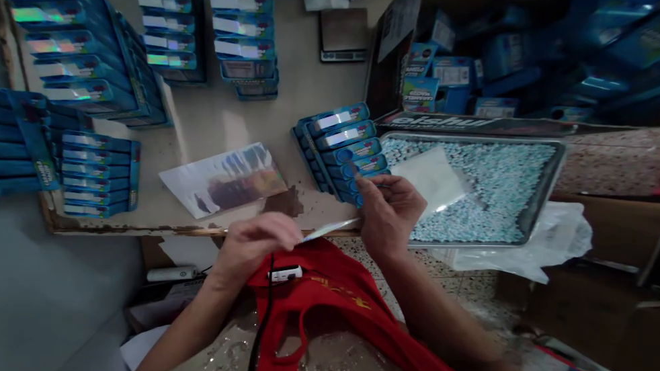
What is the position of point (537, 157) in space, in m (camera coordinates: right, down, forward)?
(0.528, -0.091, 0.716)

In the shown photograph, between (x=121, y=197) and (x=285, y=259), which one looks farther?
(x=285, y=259)

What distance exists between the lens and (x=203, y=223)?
0.486 m

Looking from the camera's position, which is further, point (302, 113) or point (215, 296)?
point (302, 113)

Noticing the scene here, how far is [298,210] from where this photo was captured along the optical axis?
21.58 inches

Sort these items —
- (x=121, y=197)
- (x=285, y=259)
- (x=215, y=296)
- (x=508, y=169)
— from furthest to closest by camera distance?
(x=508, y=169) → (x=285, y=259) → (x=121, y=197) → (x=215, y=296)

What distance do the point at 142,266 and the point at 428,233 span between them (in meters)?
1.132

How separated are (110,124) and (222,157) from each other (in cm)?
26.1

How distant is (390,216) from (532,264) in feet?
3.633

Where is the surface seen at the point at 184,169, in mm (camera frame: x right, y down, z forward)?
(-318, -50, 426)

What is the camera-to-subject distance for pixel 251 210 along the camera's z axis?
0.510 meters

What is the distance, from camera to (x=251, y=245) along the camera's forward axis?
0.741 feet

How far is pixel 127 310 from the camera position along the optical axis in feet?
2.021

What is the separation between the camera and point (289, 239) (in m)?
0.222

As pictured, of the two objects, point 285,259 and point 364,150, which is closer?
point 364,150

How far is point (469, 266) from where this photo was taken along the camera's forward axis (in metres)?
1.012

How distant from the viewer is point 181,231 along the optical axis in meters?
0.466

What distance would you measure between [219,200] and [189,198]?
6.9 centimetres

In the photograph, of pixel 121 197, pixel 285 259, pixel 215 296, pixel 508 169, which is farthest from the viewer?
pixel 508 169

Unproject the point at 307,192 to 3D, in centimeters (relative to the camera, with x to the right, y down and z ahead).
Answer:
(-5.9, 2.3, 55.2)

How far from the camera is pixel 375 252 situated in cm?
26.8

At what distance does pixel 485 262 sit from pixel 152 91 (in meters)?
1.330

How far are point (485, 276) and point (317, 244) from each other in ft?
6.594
